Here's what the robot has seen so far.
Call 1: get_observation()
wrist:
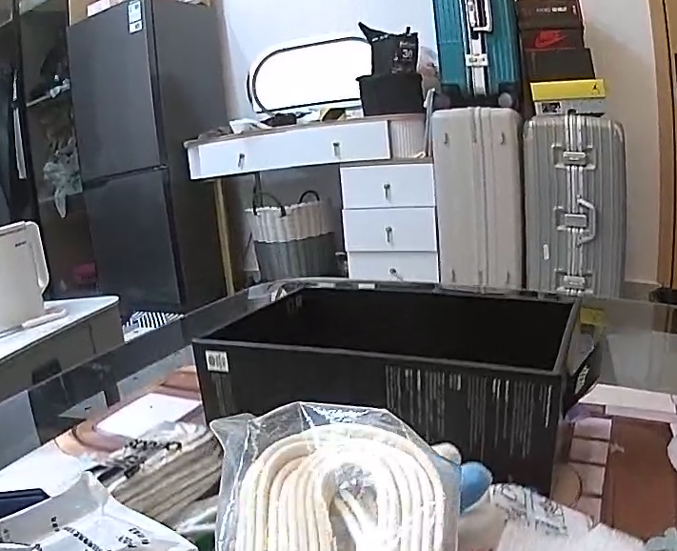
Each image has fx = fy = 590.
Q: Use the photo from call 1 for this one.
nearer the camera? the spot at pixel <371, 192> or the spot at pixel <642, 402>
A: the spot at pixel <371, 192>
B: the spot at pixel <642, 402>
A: B
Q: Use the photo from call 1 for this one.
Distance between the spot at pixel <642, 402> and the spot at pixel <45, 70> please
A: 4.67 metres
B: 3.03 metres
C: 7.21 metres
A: B
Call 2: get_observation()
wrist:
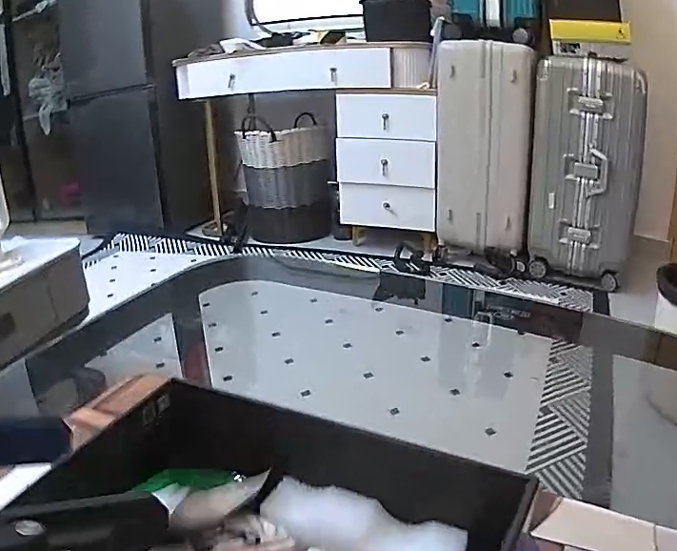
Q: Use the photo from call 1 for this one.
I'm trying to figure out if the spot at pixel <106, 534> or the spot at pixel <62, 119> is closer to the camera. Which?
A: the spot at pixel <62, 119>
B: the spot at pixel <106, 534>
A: B
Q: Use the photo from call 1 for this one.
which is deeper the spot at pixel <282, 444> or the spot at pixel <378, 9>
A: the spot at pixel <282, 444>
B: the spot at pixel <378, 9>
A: B
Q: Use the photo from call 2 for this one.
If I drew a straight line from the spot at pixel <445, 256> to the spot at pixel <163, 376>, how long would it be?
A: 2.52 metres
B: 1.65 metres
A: B
